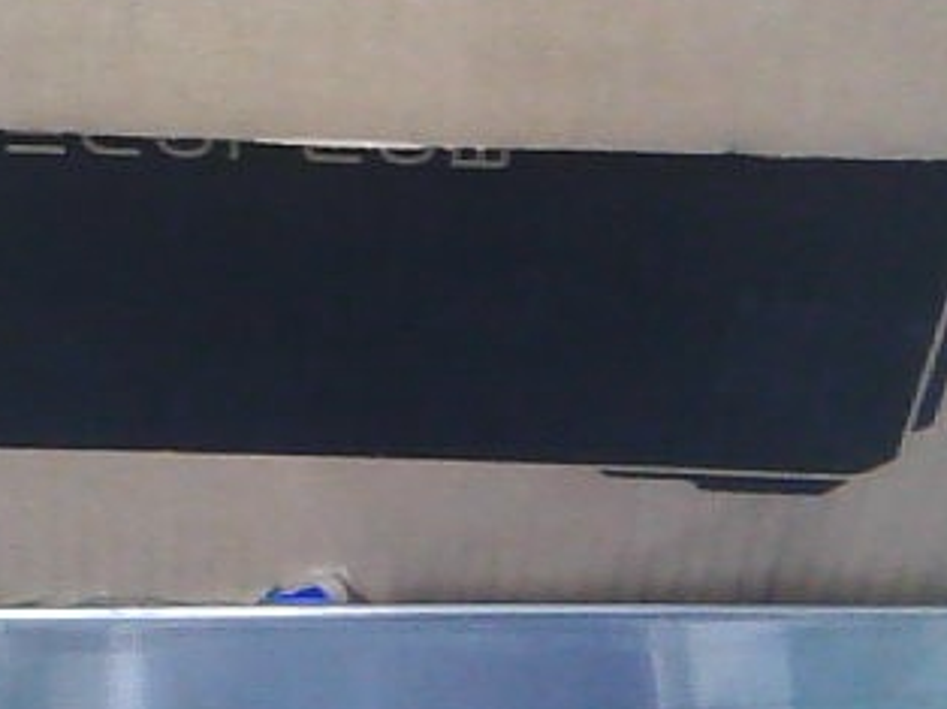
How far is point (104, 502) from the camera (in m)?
0.283
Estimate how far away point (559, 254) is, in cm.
25.6
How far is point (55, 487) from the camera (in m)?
0.282
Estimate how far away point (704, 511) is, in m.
0.287
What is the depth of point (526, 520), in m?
0.288
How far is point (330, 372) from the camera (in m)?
0.270
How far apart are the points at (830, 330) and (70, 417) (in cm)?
13.9
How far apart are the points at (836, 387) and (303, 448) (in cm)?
9.9
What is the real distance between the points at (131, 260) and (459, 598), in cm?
10.0
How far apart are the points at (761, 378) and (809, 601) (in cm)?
5.7
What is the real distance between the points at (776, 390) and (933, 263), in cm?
3.6
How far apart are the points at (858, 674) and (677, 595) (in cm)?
4.2
